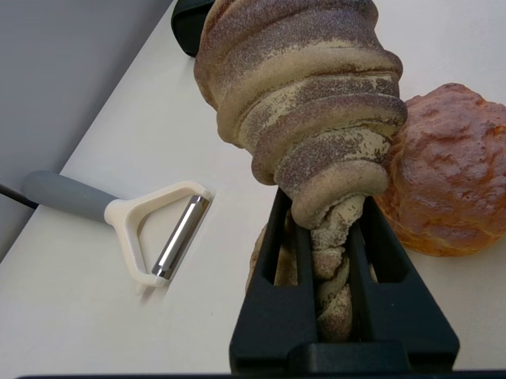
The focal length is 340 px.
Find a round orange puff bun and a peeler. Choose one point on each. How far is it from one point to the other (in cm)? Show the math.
Round orange puff bun: at (464, 162), depth ~ 11.8 cm
Peeler: at (52, 190), depth ~ 23.8 cm
Offset across the image ~ 23.1 cm
Depth offset = 23.8 - 11.8 = 12.0 cm
Straight-line distance = sqrt(offset across the image**2 + depth offset**2) = sqrt(23.1**2 + 12.0**2) = 26.0 cm
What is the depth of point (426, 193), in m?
0.124
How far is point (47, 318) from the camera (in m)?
0.206
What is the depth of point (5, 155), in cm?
23.9
